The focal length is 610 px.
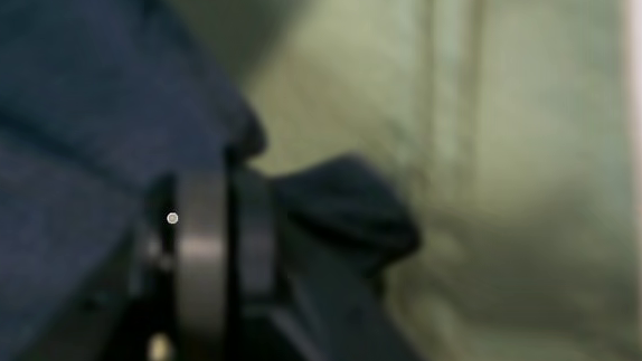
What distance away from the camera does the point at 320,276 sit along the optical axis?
87 mm

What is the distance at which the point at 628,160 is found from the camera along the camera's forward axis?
174mm

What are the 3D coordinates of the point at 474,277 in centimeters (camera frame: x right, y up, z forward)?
(3.7, -2.5, 16.0)

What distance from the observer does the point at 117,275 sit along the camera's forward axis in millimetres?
86

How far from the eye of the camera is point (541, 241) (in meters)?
0.165

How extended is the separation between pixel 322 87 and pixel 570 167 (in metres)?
0.067

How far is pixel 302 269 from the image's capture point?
88mm

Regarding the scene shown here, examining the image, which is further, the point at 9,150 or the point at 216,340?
the point at 9,150

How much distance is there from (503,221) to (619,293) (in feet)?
0.104

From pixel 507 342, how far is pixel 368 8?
9.5 centimetres

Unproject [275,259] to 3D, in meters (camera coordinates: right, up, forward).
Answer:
(-0.007, -0.012, 0.089)

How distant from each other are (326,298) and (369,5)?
0.115 metres

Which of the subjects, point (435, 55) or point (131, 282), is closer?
point (131, 282)

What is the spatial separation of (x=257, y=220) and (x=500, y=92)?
0.342 feet

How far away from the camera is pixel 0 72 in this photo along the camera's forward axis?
14.9 centimetres

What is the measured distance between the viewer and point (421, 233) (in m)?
0.160

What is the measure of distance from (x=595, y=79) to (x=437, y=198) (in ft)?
0.175

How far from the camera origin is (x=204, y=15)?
0.174 metres

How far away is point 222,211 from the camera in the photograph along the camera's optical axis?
0.093m

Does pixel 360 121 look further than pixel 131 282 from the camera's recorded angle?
Yes

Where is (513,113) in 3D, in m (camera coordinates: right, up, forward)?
(0.049, 0.017, 0.174)
